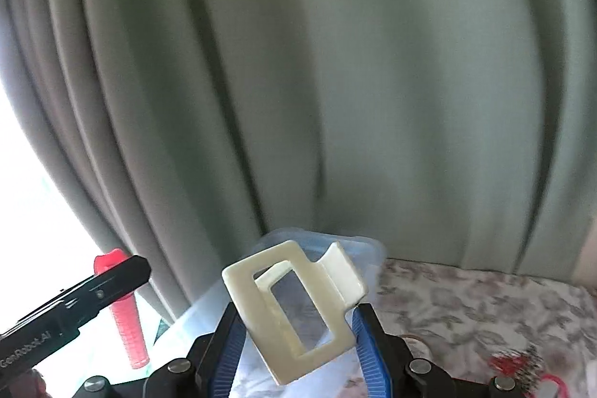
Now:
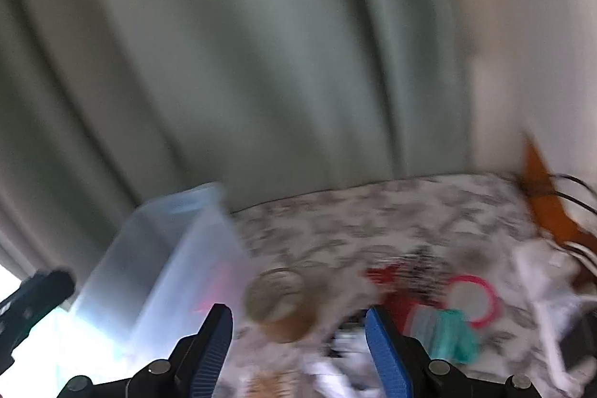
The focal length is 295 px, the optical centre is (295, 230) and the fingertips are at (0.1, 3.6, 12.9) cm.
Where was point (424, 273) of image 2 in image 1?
[531, 370]
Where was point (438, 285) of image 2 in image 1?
[536, 380]
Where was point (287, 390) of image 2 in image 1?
out of view
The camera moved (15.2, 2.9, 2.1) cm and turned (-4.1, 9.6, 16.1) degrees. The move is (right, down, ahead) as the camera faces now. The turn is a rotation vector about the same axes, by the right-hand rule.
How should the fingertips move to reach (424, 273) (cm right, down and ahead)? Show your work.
In image 1: (531, 370)
Lens distortion: too large to triangulate
Depth by eye ≈ 29.4 cm
Right of the camera ≈ 13.9 cm
Down from the camera ≈ 4.6 cm
From the fingertips = (right, down, depth) - fingertips = (13.9, 4.6, 29.4) - (0.1, 3.6, 12.9) = (13.8, 1.0, 16.5) cm
Would the fingertips close on that exact spot? no
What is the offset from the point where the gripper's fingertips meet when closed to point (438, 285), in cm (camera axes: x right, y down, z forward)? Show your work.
In image 1: (536, 380)
Lens distortion: too large to triangulate
Depth by eye ≈ 28.7 cm
Right of the camera ≈ 15.4 cm
Down from the camera ≈ 5.8 cm
From the fingertips = (right, down, depth) - fingertips = (15.4, 5.8, 28.7) - (0.1, 3.6, 12.9) = (15.3, 2.2, 15.8) cm
Would the fingertips close on that exact spot? no
